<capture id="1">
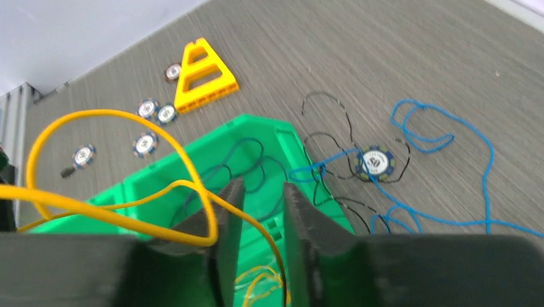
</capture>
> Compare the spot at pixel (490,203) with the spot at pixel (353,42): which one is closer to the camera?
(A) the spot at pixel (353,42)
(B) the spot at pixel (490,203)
B
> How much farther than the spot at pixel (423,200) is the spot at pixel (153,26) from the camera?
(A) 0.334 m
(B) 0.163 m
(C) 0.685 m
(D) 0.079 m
A
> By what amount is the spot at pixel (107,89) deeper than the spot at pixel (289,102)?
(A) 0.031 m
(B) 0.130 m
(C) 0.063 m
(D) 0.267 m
B
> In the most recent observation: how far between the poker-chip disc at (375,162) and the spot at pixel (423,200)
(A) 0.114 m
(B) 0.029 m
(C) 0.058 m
C
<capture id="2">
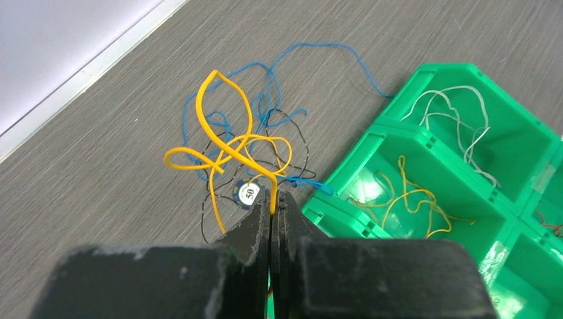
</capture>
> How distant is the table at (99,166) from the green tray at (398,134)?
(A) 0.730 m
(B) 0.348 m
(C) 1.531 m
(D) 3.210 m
B
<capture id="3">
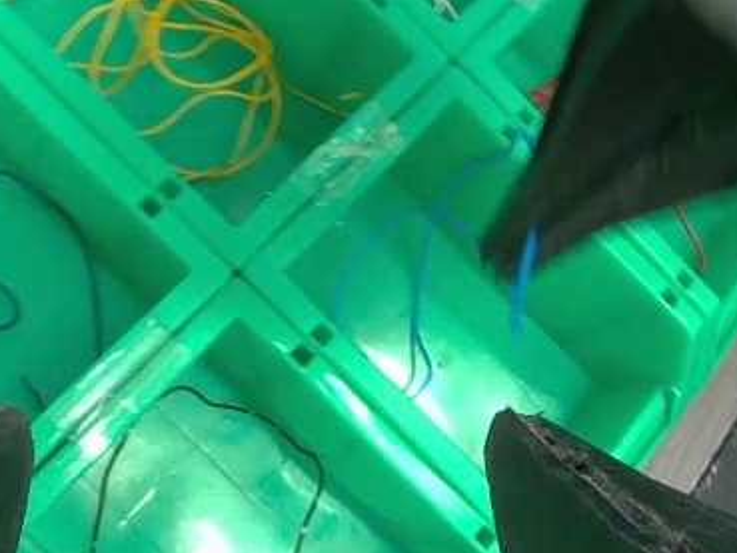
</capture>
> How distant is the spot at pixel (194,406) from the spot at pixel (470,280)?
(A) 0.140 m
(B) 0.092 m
A
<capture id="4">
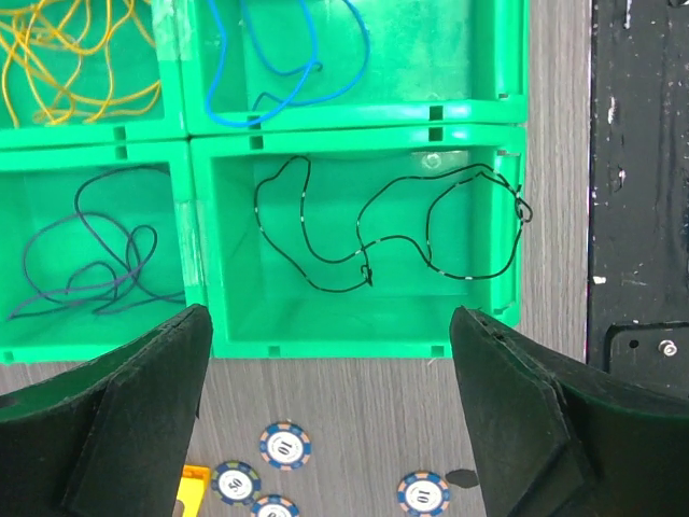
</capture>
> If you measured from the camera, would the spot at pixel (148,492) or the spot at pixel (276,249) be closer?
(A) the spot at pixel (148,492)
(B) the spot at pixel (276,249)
A
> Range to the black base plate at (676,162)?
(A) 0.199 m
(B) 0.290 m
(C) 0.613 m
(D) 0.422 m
B
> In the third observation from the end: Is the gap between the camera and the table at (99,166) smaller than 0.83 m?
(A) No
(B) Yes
B
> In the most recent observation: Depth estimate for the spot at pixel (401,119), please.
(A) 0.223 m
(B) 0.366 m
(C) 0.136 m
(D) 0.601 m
A
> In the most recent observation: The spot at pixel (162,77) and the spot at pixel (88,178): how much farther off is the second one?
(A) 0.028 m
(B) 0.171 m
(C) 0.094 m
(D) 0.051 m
C
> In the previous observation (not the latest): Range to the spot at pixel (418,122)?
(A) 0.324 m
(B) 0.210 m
A
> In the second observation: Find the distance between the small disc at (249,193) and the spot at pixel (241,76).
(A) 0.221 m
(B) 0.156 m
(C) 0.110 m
B
